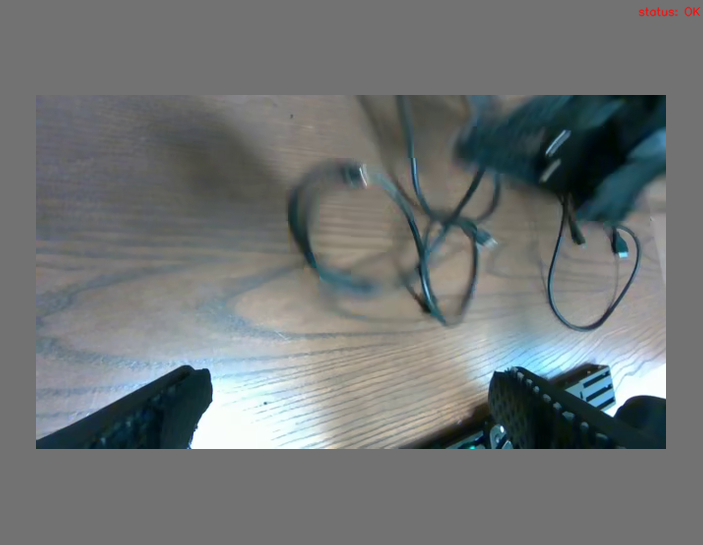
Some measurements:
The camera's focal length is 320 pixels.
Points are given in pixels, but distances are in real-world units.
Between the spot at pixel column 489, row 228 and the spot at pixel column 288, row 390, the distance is 32 cm.
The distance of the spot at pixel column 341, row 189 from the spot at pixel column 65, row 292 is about 23 cm.
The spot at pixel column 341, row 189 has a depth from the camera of 32 cm.
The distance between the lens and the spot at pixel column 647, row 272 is 66 cm.
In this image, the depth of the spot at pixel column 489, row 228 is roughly 42 cm.
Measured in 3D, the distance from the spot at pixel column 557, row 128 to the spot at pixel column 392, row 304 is 20 cm.
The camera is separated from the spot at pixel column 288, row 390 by 27 cm.
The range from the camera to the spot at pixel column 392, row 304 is 33 cm.
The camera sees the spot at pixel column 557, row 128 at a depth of 19 cm.
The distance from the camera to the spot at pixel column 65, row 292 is 21 cm.
